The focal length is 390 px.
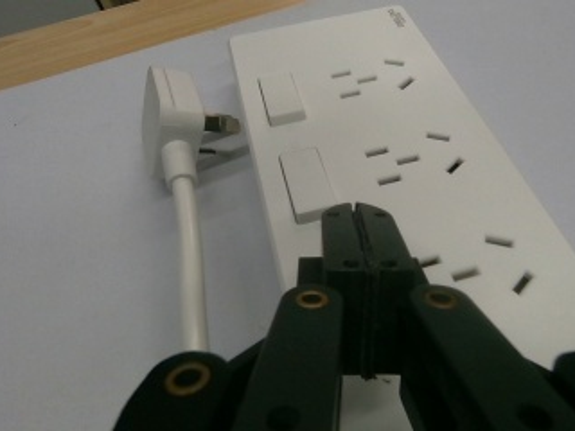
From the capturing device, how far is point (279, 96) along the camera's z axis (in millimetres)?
154

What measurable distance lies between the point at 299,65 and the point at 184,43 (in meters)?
0.09

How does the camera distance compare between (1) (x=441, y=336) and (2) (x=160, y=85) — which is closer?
(1) (x=441, y=336)

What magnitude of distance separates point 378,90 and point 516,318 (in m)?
0.10

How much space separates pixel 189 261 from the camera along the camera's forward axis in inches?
4.64

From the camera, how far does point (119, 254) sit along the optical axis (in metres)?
0.15

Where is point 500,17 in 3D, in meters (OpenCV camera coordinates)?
(0.122, -0.114, 0.215)

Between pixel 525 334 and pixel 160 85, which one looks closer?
pixel 525 334

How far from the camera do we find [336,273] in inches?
2.98

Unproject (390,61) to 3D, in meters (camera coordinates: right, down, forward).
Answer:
(0.044, -0.065, 0.162)

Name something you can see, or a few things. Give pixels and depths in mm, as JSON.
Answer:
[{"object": "white power strip", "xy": [433, 169], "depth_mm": 129}]

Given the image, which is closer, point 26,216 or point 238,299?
point 238,299

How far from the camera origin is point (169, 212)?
0.16 metres

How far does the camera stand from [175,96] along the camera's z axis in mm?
147

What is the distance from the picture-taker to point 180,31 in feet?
0.83

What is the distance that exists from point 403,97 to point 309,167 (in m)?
0.05

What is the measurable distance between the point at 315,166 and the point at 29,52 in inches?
9.13

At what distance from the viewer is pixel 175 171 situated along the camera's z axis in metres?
0.14
